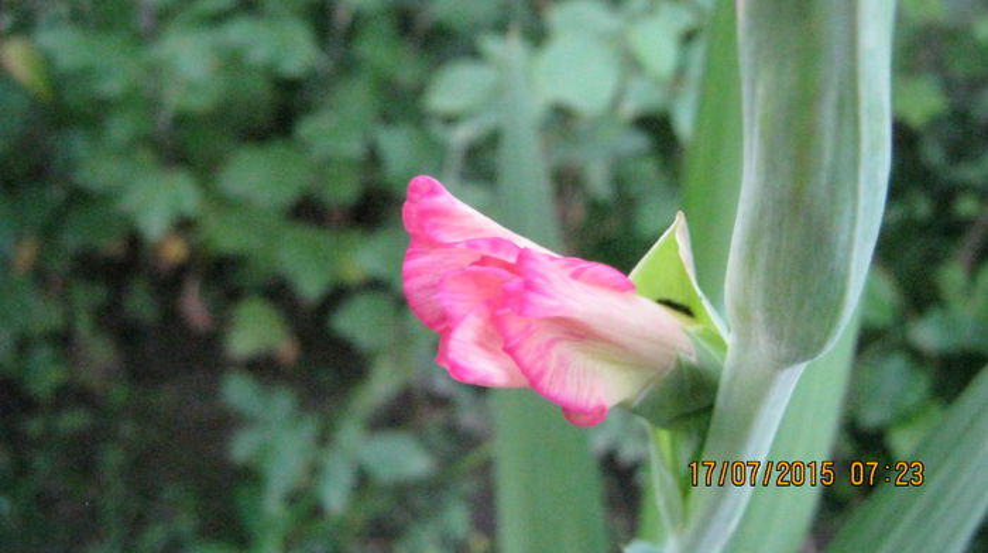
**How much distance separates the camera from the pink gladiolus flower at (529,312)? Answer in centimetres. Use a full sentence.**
Relative to the camera, the pink gladiolus flower at (529,312) sits at a depth of 21.5 centimetres.

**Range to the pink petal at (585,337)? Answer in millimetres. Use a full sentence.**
The estimated depth of the pink petal at (585,337) from the camera is 228 millimetres.

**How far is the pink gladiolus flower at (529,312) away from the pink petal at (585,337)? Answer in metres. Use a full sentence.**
From the pink gladiolus flower at (529,312) to the pink petal at (585,337) it is 0.018 metres.

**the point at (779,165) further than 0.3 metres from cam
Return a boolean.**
False

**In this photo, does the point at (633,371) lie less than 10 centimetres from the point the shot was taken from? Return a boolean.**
False

